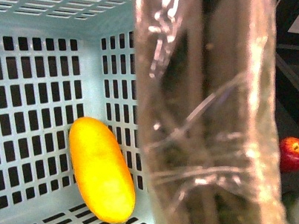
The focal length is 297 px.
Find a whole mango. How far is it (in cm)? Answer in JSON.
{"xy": [102, 168], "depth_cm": 31.0}
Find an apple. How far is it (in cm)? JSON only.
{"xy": [294, 153], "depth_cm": 67.3}
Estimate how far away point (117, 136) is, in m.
0.344
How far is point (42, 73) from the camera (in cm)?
31.1
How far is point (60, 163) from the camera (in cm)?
33.9
